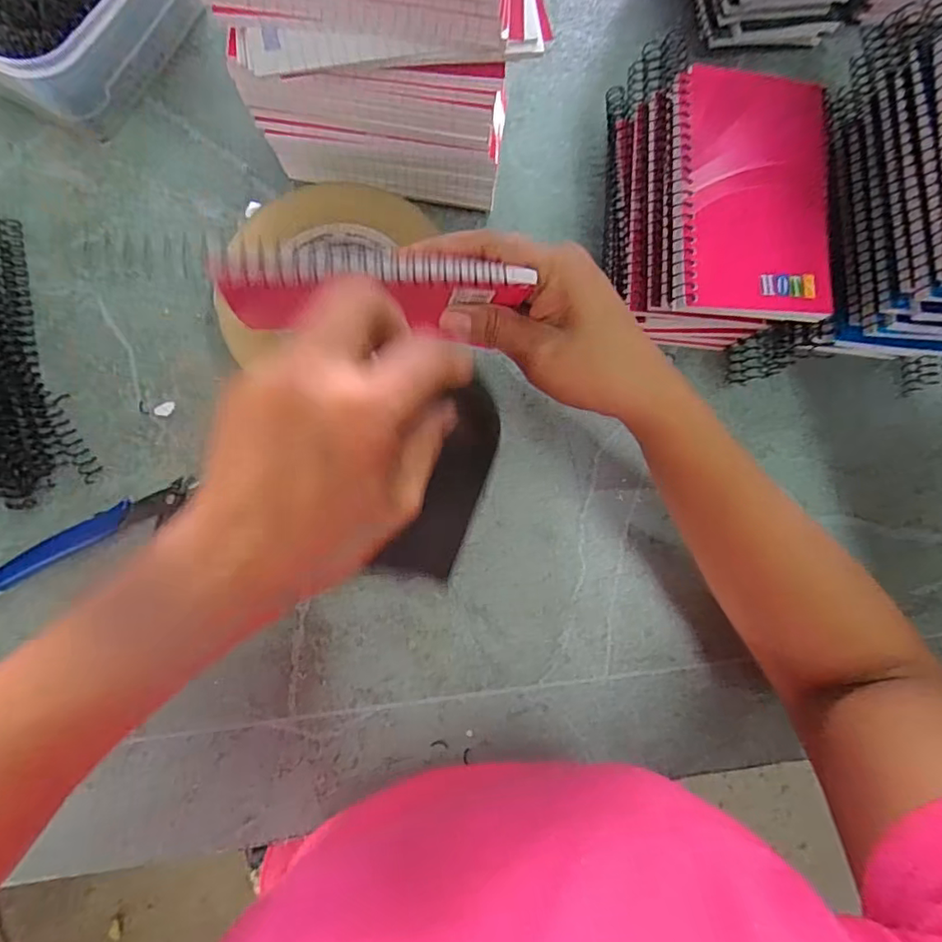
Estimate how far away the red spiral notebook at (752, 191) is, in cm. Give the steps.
Edges: (752, 71), (752, 317)
Physical span ≈ 13.0 cm
Span in the image = 317 - 71 = 246 px
Focal length ≈ 560 px
Distance from the camera = focal length × physical span / span in the image = 560 × 13.0 / 246 = 29.6 cm
